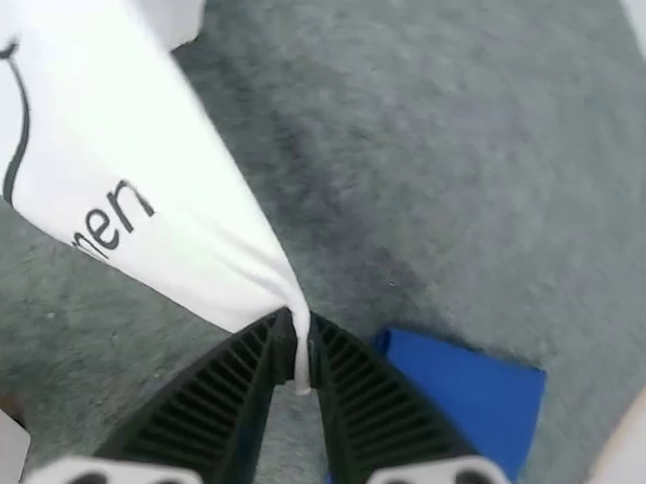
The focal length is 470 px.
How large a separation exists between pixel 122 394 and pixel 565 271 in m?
0.364

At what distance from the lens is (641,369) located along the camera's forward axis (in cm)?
47.8

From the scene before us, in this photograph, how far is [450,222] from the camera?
0.355 meters

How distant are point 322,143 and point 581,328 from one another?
307 millimetres

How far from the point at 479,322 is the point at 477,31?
0.725 feet

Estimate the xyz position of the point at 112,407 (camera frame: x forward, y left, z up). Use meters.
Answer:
(0.272, 0.119, -0.094)

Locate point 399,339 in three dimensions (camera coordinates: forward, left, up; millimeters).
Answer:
(323, -52, -67)

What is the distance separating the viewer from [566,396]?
435 millimetres

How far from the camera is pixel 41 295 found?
24.8 centimetres

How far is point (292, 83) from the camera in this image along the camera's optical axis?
29.2 cm

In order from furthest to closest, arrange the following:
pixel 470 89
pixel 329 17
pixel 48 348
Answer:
pixel 470 89 > pixel 329 17 > pixel 48 348

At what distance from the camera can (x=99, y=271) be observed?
260mm

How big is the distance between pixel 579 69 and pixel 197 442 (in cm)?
42.3

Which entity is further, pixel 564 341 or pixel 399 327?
pixel 564 341

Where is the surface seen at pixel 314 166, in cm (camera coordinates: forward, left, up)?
(30.4, 0.6, 4.9)

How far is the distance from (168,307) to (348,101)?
171mm

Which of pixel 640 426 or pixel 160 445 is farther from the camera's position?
pixel 640 426

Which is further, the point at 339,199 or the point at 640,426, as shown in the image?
the point at 640,426

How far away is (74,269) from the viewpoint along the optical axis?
0.835 ft

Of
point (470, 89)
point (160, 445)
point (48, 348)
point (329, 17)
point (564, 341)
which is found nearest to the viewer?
point (160, 445)

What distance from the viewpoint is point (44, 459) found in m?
0.254

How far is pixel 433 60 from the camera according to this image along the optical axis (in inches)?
13.02

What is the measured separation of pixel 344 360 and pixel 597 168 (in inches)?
15.45
